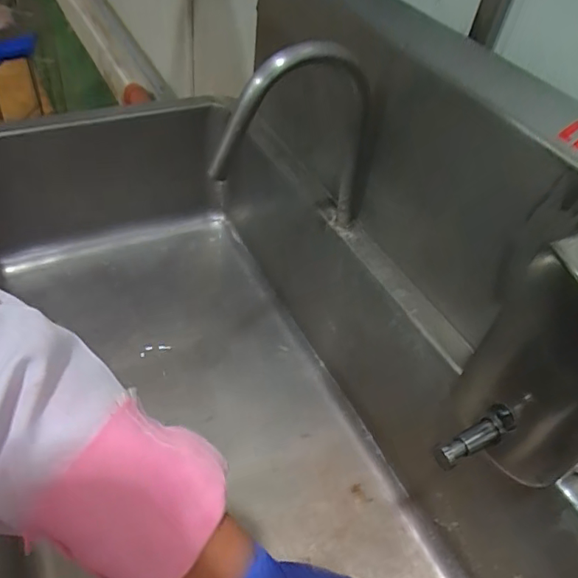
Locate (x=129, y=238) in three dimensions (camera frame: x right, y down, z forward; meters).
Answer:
(-0.273, -0.086, 0.880)

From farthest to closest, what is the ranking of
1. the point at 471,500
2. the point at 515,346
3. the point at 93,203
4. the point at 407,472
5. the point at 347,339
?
the point at 93,203
the point at 347,339
the point at 407,472
the point at 471,500
the point at 515,346

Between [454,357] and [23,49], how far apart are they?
67.18 inches

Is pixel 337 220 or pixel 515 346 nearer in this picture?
pixel 515 346

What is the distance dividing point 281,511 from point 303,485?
0.143 ft

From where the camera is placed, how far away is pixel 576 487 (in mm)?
429

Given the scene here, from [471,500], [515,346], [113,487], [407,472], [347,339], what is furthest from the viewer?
[347,339]

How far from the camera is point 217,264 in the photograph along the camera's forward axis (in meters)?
0.870

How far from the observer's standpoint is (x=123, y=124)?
724mm

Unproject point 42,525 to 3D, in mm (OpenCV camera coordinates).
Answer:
(-119, 114, 248)

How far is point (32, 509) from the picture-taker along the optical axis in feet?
0.791

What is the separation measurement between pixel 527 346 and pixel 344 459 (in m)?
0.335

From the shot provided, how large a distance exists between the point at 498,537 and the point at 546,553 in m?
0.060

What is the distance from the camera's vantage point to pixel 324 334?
724 millimetres

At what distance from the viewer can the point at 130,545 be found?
249mm

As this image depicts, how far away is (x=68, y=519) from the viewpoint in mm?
245

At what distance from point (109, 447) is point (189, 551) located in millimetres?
64

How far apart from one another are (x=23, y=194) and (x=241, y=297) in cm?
36.1

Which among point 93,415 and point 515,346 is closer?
point 93,415

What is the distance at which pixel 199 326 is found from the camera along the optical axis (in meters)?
0.754

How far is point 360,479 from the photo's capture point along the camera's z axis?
2.119 feet

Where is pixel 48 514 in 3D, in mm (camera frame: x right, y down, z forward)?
(-114, 107, 243)

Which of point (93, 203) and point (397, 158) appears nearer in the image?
point (397, 158)
